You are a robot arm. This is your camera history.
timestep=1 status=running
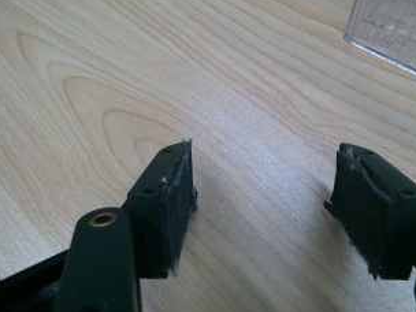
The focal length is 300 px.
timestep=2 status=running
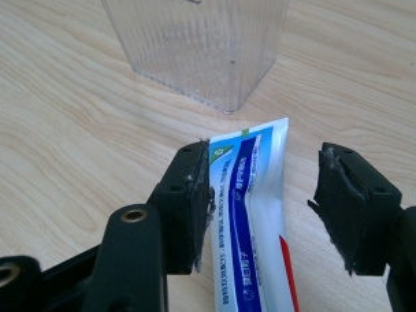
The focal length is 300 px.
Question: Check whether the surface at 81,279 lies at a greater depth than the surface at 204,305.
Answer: nope

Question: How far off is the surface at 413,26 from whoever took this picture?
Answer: 26.3 cm

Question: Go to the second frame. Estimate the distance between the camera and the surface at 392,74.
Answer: 23.3 cm

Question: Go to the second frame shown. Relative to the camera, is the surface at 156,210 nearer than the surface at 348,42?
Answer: yep

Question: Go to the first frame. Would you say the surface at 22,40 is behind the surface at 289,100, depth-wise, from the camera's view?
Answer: yep

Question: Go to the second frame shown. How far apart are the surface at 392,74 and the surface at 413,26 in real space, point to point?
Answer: 7.7 cm

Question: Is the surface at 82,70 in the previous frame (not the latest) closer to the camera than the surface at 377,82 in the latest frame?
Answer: yep

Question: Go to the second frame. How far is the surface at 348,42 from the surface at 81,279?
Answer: 27.5 cm

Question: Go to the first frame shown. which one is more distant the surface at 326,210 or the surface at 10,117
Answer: the surface at 10,117

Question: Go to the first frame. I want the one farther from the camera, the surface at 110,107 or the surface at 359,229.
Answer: the surface at 110,107

